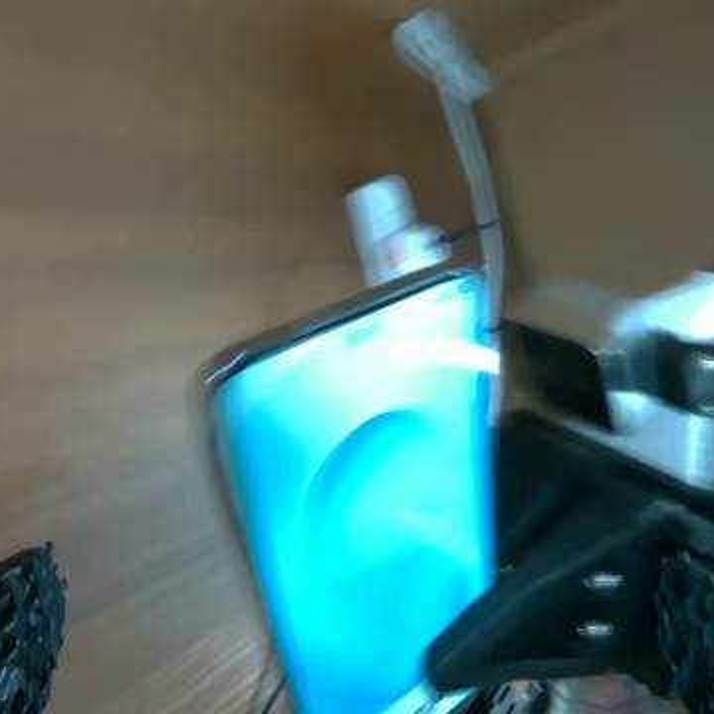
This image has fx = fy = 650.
Could you tell me the side and height adjustment to line the gripper up with the phone at <348, 395>?
Left 0.5cm / up 0.3cm
How far ahead, along the approach direction, is the phone at <348, 395> from the gripper fingers?
About 5.2cm
